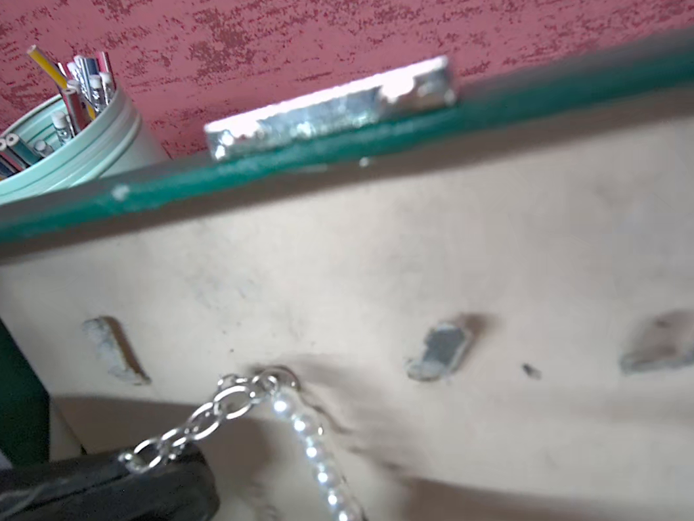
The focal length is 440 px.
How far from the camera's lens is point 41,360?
0.117m

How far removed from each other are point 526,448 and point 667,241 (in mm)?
49

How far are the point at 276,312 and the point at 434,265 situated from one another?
0.117ft

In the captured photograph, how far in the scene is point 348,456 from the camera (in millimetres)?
105

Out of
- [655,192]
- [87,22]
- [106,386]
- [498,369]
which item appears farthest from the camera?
[87,22]

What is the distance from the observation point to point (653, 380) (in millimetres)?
80

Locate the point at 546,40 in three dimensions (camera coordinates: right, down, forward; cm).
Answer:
(16.0, -16.2, 36.9)

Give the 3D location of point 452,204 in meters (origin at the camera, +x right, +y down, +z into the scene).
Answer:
(0.018, -0.008, 0.076)

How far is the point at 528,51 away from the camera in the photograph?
37.7cm

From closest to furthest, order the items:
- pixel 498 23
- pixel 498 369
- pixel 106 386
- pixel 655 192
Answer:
pixel 655 192
pixel 498 369
pixel 106 386
pixel 498 23

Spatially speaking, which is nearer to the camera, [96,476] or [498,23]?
[96,476]

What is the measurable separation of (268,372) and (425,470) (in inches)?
1.72

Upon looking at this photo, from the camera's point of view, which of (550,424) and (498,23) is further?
(498,23)

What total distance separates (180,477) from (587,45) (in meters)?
0.408

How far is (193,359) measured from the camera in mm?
108

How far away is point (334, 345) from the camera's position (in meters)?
0.095

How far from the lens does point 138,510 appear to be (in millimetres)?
80

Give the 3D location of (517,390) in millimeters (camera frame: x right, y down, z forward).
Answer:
(35, 25, 88)

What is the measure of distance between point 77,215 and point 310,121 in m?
0.049

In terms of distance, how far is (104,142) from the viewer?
0.898ft

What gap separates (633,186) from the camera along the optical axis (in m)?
0.067

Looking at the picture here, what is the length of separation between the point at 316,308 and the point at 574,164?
0.173 ft

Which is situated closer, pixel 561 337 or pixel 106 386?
pixel 561 337
